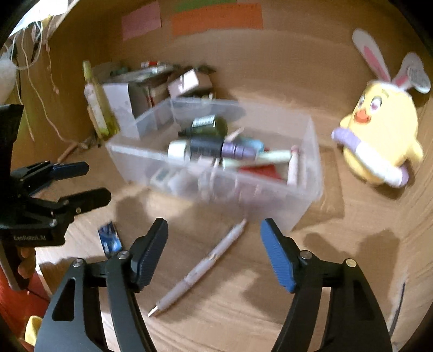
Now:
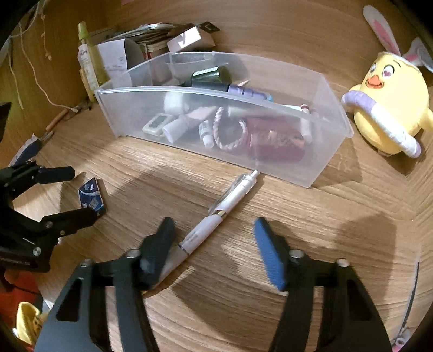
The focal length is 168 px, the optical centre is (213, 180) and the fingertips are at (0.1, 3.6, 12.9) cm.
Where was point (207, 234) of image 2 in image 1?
[204, 272]
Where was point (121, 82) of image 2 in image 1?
[129, 133]
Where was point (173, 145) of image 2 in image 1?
[177, 197]
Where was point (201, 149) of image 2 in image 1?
[200, 200]
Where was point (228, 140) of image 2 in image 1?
[221, 194]
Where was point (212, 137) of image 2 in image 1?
[208, 192]
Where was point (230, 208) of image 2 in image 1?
[222, 252]
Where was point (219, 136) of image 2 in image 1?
[214, 193]
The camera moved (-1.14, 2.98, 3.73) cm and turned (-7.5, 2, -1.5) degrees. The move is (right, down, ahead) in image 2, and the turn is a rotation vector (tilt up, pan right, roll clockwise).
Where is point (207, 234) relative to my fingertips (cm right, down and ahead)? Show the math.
Match in image 1: (204, 272)
Lens distortion: too large to triangulate
Depth by eye ~ 11.6 cm
Right of the camera ~ -0.4 cm
Down from the camera ~ 3.9 cm
From the fingertips = (right, down, depth) - fingertips = (-0.4, 3.9, 11.6) - (0.1, 3.6, 12.9) = (-0.5, 0.3, -1.3) cm
If I closed now, would that point be between the fingertips? yes
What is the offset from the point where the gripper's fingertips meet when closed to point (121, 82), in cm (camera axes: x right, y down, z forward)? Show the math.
Match in image 1: (129, 133)
Lens distortion: too large to triangulate
Depth by eye ~ 17.0 cm
Right of the camera ~ -12.2 cm
Down from the camera ~ -13.0 cm
From the fingertips = (right, down, depth) - fingertips = (-12.2, -13.0, 17.0) - (0.1, 3.6, 12.9) = (-12.3, -16.6, 4.1) cm
If I closed now, would that point be between the fingertips? no
